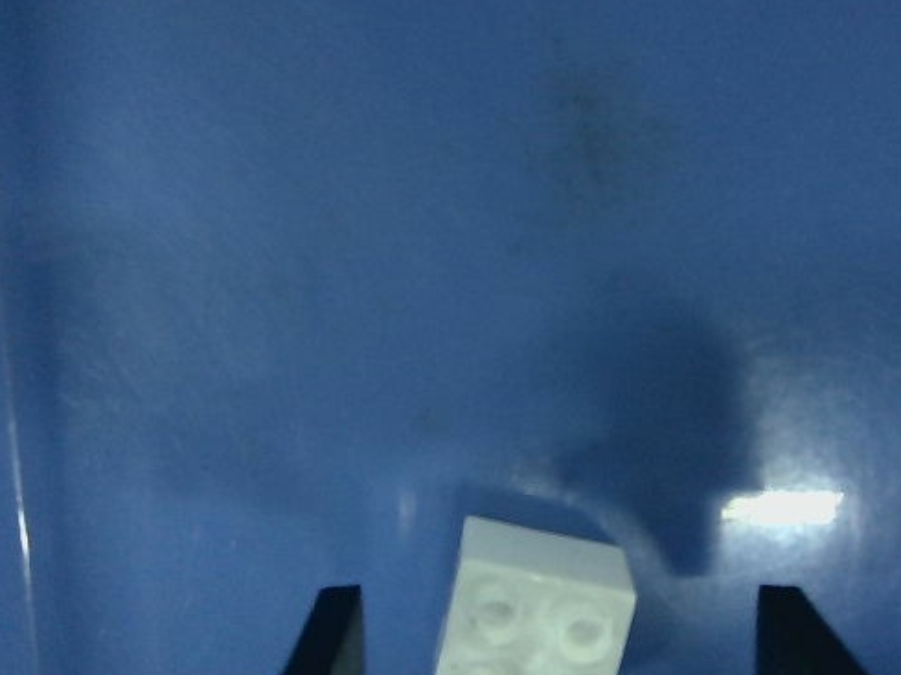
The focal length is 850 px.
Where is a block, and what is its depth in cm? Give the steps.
Location: (541, 604)
Endpoints: (447, 617), (622, 652)
Apparent size = sqrt((622 - 447)^2 + (652 - 617)^2) = 178 px
Physical size ≈ 3.4 cm
Depth = focal length * physical size / apparent size = 850 * 3.4 / 178 = 16.2 cm
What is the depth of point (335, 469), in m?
0.173
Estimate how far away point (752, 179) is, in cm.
16.4
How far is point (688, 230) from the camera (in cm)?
16.5
